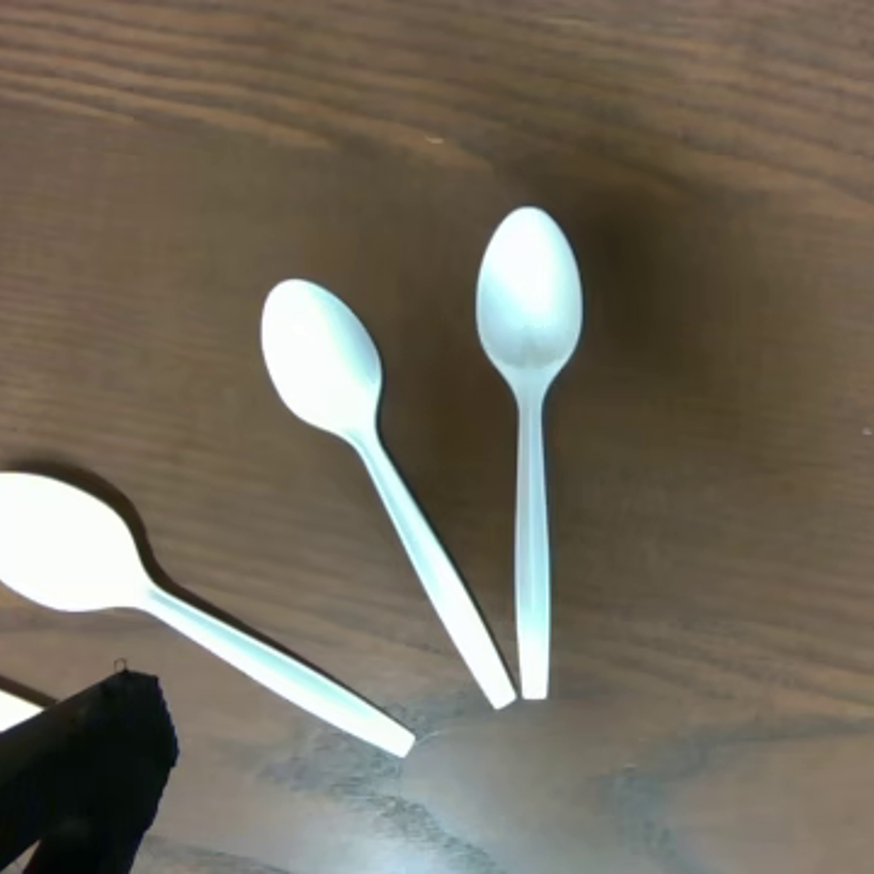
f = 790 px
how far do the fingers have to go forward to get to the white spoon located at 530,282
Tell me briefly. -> Around 205mm forward.
